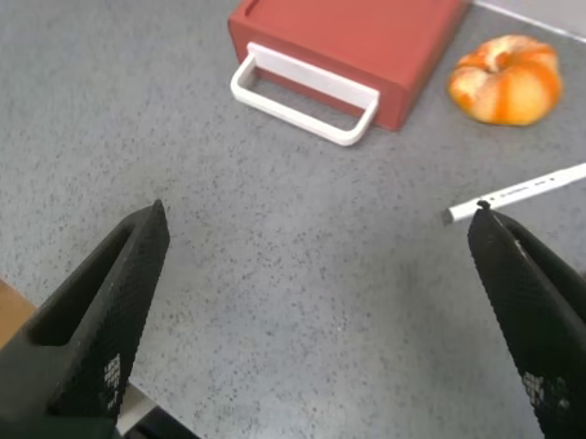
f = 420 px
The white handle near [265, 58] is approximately 2.4 inches in width.
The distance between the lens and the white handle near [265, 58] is 17.2 inches.
